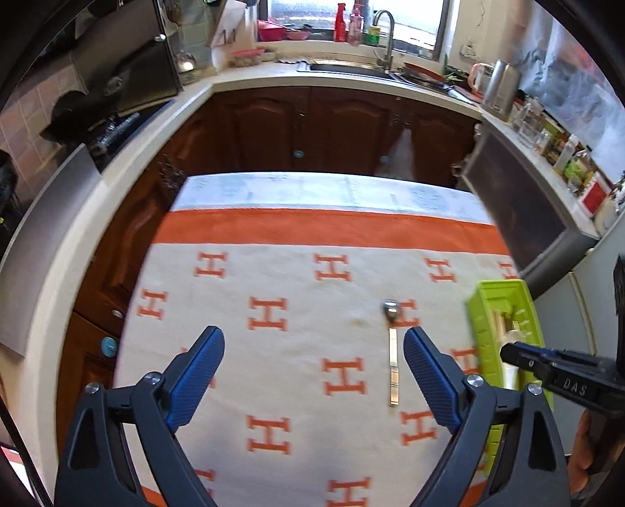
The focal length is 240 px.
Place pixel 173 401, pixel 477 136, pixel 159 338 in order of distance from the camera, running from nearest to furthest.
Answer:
pixel 173 401 → pixel 159 338 → pixel 477 136

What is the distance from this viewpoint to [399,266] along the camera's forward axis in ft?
1.097

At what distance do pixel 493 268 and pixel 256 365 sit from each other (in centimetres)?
41.5

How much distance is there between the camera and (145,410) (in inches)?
2.05

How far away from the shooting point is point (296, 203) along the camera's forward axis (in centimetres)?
40.3

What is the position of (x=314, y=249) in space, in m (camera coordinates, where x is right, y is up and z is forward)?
(0.005, 0.022, 0.346)

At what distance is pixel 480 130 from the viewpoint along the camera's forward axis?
27.63 inches

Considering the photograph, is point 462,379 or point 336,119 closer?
point 462,379

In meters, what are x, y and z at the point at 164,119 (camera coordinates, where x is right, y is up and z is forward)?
(-0.369, 0.364, 0.441)

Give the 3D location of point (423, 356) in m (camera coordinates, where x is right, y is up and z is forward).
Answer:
(0.048, -0.039, 0.089)

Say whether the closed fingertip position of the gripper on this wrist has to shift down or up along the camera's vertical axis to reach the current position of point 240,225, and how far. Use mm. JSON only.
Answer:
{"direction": "up", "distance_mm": 97}

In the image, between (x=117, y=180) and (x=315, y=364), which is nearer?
(x=315, y=364)

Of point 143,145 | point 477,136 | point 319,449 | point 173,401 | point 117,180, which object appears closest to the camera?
point 173,401

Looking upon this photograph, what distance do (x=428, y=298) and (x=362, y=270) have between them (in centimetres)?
10.3

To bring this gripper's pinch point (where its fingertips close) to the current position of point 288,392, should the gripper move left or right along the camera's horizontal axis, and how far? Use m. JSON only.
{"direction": "left", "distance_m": 0.024}

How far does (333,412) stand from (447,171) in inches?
44.12

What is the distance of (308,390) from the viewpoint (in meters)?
0.240

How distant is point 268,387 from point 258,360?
3.4cm

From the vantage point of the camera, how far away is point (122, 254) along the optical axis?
1.177 ft

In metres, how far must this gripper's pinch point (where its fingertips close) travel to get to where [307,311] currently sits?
0.164

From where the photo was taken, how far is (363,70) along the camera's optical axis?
0.825m

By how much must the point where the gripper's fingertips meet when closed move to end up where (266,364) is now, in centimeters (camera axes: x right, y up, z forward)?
(-5.0, -7.9, 12.4)

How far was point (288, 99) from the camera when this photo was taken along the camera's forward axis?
705 mm

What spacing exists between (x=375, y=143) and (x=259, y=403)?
0.952 metres

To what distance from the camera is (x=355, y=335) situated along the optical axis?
277mm

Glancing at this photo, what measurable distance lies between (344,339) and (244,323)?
12.2 cm
